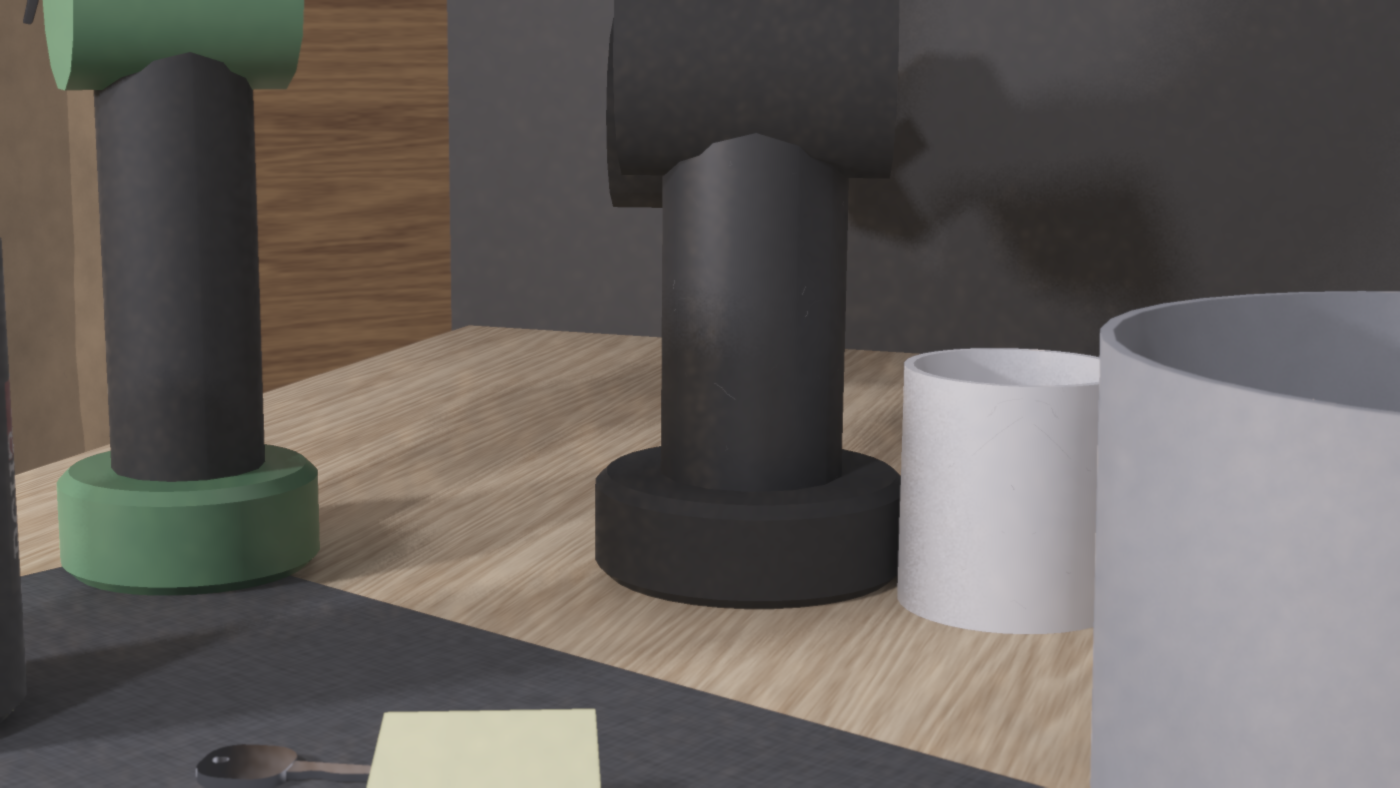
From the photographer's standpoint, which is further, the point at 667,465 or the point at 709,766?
the point at 667,465

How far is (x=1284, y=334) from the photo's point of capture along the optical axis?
0.532 meters

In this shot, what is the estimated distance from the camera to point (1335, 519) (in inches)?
14.78

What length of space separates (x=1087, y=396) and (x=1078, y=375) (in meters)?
0.056

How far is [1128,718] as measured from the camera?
43.7 centimetres

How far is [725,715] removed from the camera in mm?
532

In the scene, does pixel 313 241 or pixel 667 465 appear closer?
pixel 667 465

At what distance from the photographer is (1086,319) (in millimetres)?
1104

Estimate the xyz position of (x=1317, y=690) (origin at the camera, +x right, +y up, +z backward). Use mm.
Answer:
(122, -59, -384)

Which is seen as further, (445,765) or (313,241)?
(313,241)

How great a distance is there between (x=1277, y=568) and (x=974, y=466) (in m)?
0.222

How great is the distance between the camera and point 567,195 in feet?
3.904

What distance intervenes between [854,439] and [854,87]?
31.0 centimetres

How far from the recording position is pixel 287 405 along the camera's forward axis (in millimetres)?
964

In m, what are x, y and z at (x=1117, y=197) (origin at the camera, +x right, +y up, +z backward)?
(0.233, 0.110, -1.086)

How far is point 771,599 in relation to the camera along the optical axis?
63.1 centimetres
